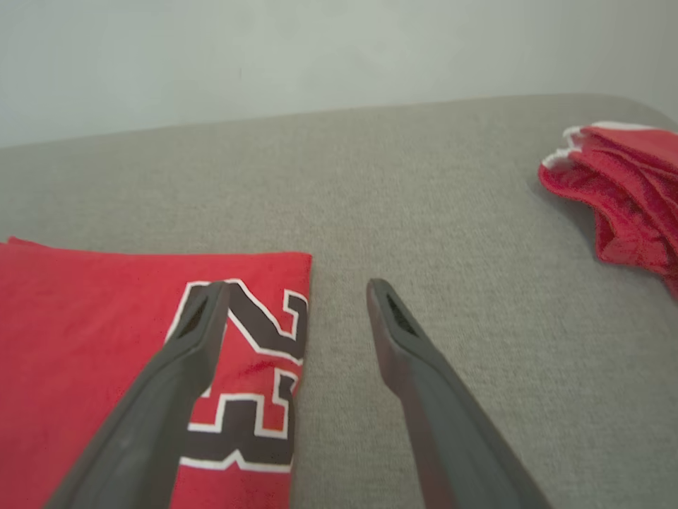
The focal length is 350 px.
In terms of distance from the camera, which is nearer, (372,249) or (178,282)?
(178,282)

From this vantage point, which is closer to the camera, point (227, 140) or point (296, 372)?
point (296, 372)

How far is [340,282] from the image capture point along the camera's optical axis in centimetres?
22.6

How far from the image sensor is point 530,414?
170mm

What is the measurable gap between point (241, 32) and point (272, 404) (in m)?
0.54

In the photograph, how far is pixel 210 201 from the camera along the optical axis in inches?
11.53

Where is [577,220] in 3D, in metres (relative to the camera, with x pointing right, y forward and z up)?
(0.165, 0.255, 0.023)

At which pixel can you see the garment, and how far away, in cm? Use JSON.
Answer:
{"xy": [34, 367], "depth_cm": 16.2}

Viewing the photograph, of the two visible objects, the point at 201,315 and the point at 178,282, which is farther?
the point at 178,282

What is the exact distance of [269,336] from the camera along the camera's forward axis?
17.3cm

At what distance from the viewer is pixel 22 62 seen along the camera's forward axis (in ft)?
1.69

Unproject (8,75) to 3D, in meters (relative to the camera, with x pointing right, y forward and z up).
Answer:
(-0.538, 0.525, 0.295)

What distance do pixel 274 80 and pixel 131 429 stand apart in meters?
0.59

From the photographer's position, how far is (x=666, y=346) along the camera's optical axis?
191 mm

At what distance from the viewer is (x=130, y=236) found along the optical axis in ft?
0.88

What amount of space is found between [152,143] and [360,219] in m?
0.28

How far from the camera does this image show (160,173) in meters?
0.33

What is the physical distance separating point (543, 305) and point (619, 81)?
1.834 ft
